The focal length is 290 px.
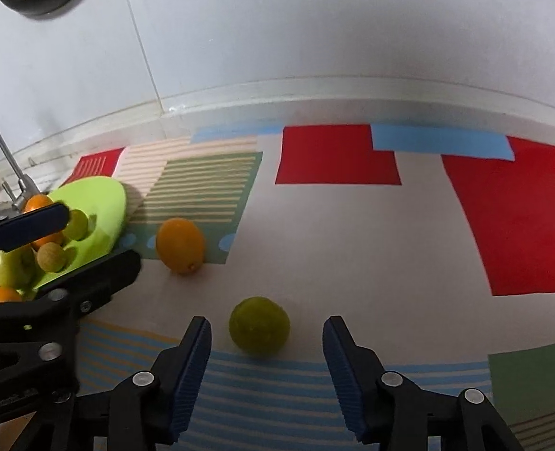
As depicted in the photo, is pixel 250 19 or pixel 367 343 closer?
pixel 367 343

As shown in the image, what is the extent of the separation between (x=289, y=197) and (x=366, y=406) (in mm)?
177

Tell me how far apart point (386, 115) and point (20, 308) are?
1.028ft

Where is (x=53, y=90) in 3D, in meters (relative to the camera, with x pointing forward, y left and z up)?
(0.297, 0.319, 0.204)

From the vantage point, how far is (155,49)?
26.2 cm

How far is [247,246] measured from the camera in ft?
0.64

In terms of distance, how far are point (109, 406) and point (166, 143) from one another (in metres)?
0.31

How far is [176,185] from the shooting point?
0.873 feet

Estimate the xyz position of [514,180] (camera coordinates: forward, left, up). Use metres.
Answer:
(0.202, -0.219, 0.046)

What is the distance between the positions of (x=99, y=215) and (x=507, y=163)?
39.3 centimetres

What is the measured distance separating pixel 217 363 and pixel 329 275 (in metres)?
0.08

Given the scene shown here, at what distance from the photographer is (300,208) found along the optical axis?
216mm

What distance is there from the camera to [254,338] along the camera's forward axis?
0.13 metres

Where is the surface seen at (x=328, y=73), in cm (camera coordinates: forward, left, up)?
(26.6, -5.3, 15.4)

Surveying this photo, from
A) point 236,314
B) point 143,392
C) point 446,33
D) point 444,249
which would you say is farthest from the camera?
point 446,33

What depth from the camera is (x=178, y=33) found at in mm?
248

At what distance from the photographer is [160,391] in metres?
0.07

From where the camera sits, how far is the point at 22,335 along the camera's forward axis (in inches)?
2.65

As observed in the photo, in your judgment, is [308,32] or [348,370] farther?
[308,32]

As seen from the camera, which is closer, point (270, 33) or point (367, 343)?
point (367, 343)

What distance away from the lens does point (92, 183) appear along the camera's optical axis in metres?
0.27

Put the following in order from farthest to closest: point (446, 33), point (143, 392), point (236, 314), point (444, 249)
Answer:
point (446, 33) → point (444, 249) → point (236, 314) → point (143, 392)

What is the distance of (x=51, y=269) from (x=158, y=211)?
0.361 feet
